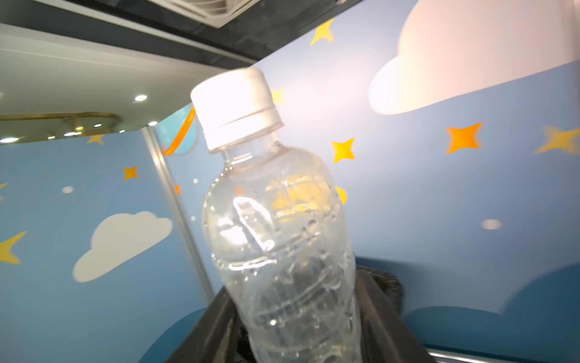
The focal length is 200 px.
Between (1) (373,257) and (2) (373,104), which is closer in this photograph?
(2) (373,104)

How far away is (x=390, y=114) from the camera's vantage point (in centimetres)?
48.1

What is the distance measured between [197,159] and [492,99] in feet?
2.77

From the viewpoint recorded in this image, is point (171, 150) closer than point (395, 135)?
No

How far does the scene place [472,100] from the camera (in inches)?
16.35

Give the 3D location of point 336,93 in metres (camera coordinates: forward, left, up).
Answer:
(0.518, -0.116, 0.179)

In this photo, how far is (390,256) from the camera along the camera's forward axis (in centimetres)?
56.4

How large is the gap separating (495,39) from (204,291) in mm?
1209

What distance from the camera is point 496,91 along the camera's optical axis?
0.40m

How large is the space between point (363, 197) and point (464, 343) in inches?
17.60

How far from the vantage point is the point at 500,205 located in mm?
438

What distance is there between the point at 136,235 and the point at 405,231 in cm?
91.2

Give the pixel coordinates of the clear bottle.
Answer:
(282,251)

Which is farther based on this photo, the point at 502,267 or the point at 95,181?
the point at 95,181

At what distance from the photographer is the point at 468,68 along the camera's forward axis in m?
0.41

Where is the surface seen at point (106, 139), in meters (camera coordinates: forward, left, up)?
(0.752, 0.685, 0.099)

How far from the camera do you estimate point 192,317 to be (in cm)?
86.4

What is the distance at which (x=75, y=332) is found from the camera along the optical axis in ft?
1.95
